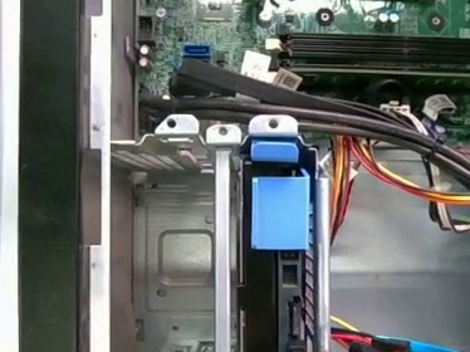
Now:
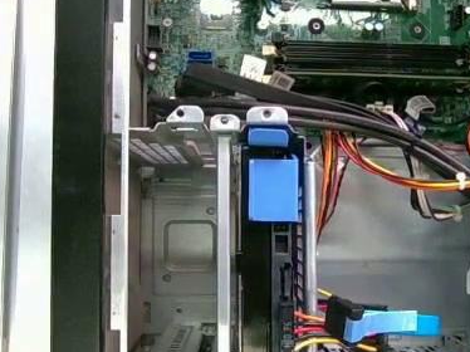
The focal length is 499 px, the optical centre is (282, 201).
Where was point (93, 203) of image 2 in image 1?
[68, 232]
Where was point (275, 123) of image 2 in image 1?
[283, 135]
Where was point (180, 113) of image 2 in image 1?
[171, 124]
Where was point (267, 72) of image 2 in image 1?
[271, 69]
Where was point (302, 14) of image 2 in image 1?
[309, 3]
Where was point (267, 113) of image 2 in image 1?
[273, 123]
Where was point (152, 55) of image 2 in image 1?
[144, 50]
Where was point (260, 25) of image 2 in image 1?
[263, 16]
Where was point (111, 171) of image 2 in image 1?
[89, 194]
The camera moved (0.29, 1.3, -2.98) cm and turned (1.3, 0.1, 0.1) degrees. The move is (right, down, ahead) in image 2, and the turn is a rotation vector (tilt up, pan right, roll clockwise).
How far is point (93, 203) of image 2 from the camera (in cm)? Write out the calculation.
Match in image 1: (68, 232)
Lens distortion: small
Corrected for the turn = (68, 232) rotated by (-1.3, -0.1, -0.1) degrees = (67, 244)
Parallax in y = 244 - 203 = 41 px
Pixels from centre = 244 - 201 = 43 px
Depth = (focal length * move down - pixels from centre * move ahead) / parallax = (499 * 1.3 - 43 * (-2.98)) / 41 = (648.7 - (-128.14)) / 41 = 776.84 / 41 = 18.9 cm
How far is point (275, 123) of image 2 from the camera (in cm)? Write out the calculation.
Match in image 1: (283, 135)
Lens distortion: small
Corrected for the turn = (283, 135) rotated by (-1.3, -0.1, -0.1) degrees = (282, 146)
Parallax in y = 146 - 123 = 23 px
Pixels from centre = 146 - 201 = -55 px
Depth = (focal length * move down - pixels from centre * move ahead) / parallax = (499 * 1.3 - (-55) * (-2.98)) / 23 = (648.7 - 163.9) / 23 = 484.8 / 23 = 21.1 cm
